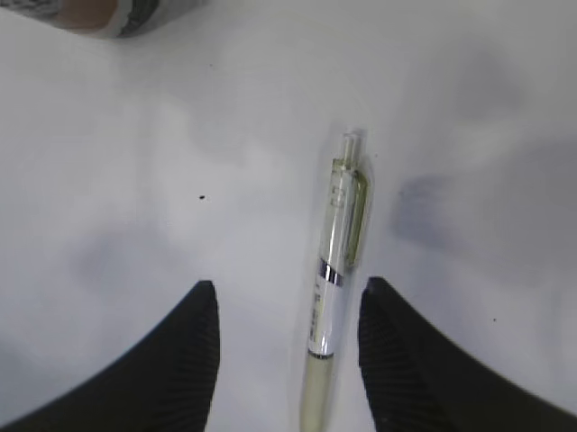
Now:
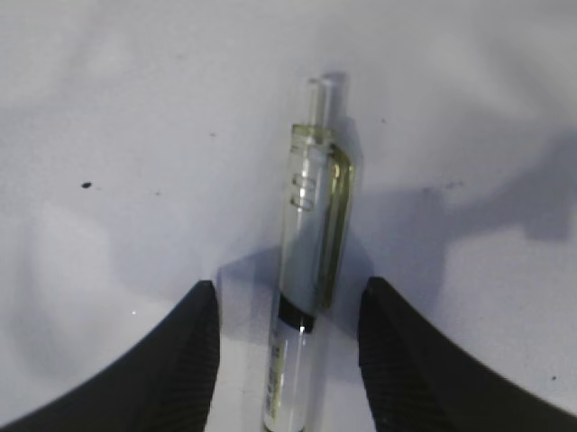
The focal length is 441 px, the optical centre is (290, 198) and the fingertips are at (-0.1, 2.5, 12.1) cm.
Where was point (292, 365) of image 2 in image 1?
[328, 307]
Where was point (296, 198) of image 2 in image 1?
[334, 201]
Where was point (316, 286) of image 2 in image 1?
[344, 256]
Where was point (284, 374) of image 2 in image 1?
[323, 312]
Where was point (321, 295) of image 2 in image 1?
[347, 263]
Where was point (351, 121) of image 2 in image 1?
[367, 157]
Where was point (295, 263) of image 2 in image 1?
[332, 240]
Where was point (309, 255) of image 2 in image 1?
[341, 235]
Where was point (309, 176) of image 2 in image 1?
[342, 188]
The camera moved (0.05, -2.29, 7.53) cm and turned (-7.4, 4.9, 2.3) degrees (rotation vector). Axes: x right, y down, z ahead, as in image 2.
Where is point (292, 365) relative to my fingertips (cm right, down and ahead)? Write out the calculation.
In image 1: (328, 307)
Lens distortion: small
With the camera's turn undone = (328, 307) rotated by (7.4, -4.9, -2.3) degrees = (293, 247)
Disparity in y = 247 − 365 = -118 px
Pixels from centre = 247 − 198 = 49 px
Depth = (focal length × move down − pixels from centre × move ahead) ÷ disparity = (441 × (-2.29) − 49 × 7.53) ÷ (-118) = (-1009.89 − 368.97) ÷ (-118) = -1378.86 ÷ (-118) = 11.7 cm
Right of the camera = (x − centre x) × depth ÷ focal length = (292 − 290) × 11.7 ÷ 441 = 0.1 cm
Down from the camera = (y − centre y) × depth ÷ focal length = (365 − 198) × 11.7 ÷ 441 = 4.4 cm
From the fingertips = (right, down, depth) − fingertips = (0.1, 4.4, 11.7) − (-0.1, 2.5, 12.1) = (0.2, 1.9, -0.4) cm
Would closing now pinch that exact spot? maybe
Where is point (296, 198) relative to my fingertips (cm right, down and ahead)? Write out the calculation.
In image 1: (334, 201)
Lens distortion: small
With the camera's turn undone = (334, 201) rotated by (7.4, -4.9, -2.3) degrees = (295, 143)
Disparity in y = 143 − 198 = -55 px
Pixels from centre = 143 − 198 = -55 px
Depth = (focal length × move down − pixels from centre × move ahead) ÷ disparity = (441 × (-2.29) − (-55) × 7.53) ÷ (-55) = (-1009.89 − (-414.15)) ÷ (-55) = -595.74 ÷ (-55) = 10.8 cm
Right of the camera = (x − centre x) × depth ÷ focal length = (296 − 290) × 10.8 ÷ 441 = 0.1 cm
Down from the camera = (y − centre y) × depth ÷ focal length = (198 − 198) × 10.8 ÷ 441 = 0.0 cm
From the fingertips = (right, down, depth) − fingertips = (0.1, 0.0, 10.8) − (-0.1, 2.5, 12.1) = (0.2, -2.5, -1.3) cm
Would closing now pinch that exact spot? no
